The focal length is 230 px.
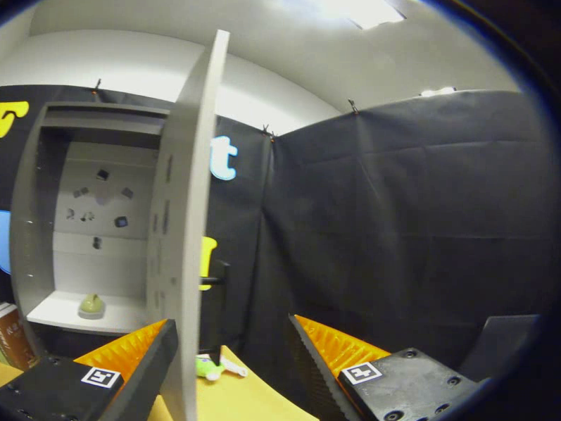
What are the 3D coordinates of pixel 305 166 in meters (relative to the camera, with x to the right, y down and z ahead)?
(0.117, -0.227, 1.029)

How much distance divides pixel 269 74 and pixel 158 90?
0.84 m

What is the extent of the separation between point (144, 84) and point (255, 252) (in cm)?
114.1

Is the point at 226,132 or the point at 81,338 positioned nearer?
the point at 81,338

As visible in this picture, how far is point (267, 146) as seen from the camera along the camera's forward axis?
1.20 meters

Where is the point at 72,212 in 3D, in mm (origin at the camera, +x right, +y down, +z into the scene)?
(-654, -4, 519)

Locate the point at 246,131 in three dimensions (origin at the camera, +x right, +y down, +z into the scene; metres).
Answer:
(-0.160, -0.469, 1.115)

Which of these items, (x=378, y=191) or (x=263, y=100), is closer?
(x=378, y=191)

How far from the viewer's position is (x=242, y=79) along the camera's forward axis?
1243 mm

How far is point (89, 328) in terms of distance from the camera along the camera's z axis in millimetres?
332

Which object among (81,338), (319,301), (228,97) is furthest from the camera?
(228,97)

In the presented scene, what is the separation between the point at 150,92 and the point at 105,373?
1.25 metres

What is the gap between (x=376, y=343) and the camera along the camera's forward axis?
0.64m

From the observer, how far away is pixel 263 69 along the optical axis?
1363mm

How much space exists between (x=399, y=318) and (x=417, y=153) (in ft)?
2.04

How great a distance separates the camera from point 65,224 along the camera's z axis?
0.50 m

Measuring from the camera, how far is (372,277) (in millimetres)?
729

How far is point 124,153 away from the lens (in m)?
0.64

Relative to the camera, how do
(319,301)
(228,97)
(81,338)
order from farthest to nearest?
(228,97), (319,301), (81,338)

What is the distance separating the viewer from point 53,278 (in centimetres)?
43.3

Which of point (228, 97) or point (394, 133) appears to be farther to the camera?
point (228, 97)

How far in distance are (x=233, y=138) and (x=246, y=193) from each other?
1.063 feet

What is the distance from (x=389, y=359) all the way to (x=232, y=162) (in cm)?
107.6
